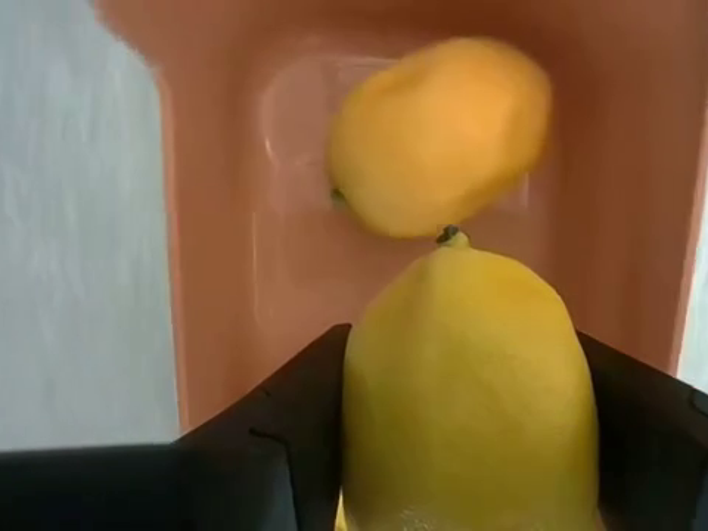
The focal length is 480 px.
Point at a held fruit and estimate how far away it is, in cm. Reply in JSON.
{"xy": [440, 136], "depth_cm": 13.5}
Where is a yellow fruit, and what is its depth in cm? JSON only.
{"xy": [468, 387], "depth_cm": 7.3}
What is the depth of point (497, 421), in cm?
7.2
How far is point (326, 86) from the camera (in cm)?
17.7
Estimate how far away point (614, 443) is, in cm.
8.0
